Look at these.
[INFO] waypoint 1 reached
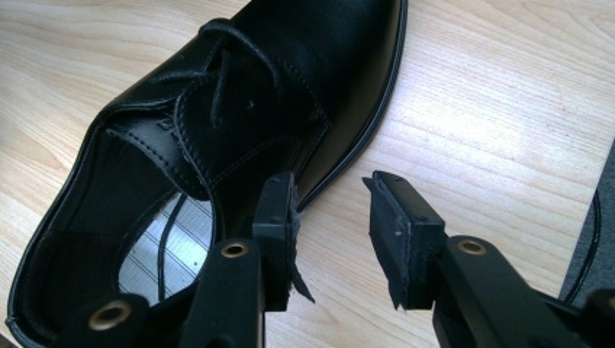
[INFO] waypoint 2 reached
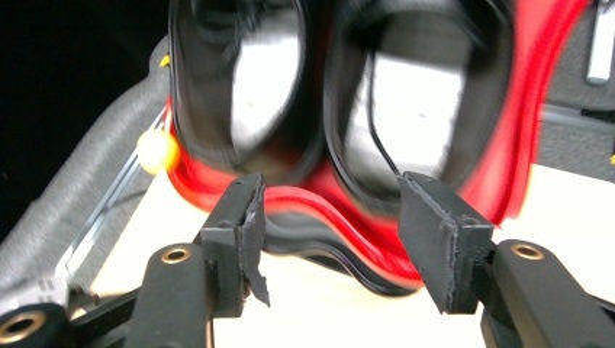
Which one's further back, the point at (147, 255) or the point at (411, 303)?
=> The point at (147, 255)
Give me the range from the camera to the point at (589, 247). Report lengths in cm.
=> 48.5 cm
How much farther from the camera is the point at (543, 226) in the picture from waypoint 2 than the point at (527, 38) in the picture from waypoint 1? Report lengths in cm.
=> 30.6 cm
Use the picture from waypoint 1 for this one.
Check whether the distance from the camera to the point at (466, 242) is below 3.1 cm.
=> No
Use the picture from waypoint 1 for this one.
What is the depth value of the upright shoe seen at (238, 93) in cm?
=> 12.9 cm
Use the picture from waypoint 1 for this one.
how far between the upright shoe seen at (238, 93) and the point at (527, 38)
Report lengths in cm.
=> 19.0 cm
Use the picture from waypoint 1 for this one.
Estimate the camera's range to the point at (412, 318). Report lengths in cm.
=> 18.0 cm
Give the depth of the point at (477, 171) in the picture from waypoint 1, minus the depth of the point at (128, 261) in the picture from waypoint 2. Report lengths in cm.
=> -39.9 cm
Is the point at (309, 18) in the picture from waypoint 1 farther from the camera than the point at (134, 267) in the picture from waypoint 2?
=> No
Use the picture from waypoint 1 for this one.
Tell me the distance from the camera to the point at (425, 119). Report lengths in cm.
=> 20.0 cm
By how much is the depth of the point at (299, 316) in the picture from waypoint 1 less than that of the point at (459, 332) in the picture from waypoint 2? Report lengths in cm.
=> 27.5 cm
